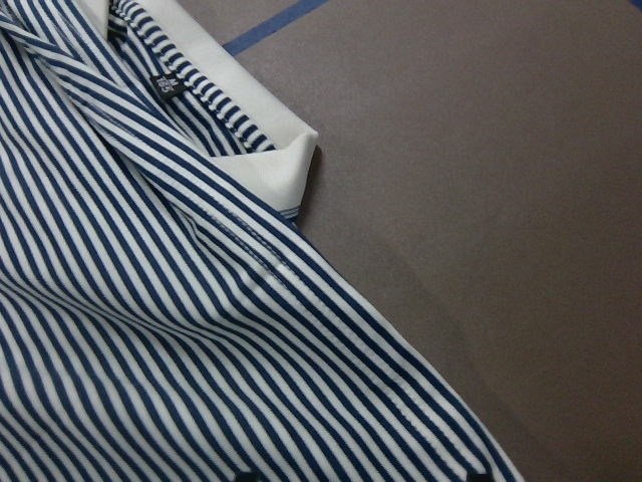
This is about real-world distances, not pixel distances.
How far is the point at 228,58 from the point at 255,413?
17.6 centimetres

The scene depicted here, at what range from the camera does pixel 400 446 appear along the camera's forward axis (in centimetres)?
17.3

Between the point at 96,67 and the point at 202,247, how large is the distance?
0.114 m

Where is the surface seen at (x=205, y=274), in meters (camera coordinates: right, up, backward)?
(-0.049, -0.015, -0.192)

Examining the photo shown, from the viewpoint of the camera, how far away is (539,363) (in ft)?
0.610

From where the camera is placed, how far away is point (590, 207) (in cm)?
20.5

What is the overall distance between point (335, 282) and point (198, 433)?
78 mm

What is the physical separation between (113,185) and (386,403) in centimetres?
15.6

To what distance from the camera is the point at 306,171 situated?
0.213m

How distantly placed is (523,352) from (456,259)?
0.151 ft

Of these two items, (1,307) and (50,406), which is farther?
(1,307)

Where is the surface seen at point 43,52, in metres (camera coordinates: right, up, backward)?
(-0.136, 0.091, -0.226)

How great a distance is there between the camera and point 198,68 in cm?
23.9

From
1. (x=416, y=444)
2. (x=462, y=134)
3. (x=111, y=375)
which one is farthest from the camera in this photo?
(x=462, y=134)

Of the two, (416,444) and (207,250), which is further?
(207,250)

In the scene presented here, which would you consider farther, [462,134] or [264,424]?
[462,134]

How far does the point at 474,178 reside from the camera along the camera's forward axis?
0.705ft

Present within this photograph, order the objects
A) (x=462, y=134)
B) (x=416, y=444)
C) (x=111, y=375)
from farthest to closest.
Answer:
1. (x=462, y=134)
2. (x=111, y=375)
3. (x=416, y=444)

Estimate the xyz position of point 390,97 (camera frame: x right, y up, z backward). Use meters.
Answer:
(0.034, 0.071, -0.233)

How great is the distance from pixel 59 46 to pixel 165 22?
55 millimetres

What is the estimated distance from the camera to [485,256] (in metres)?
0.202

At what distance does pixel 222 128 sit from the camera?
0.745ft

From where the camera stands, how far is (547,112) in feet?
0.730
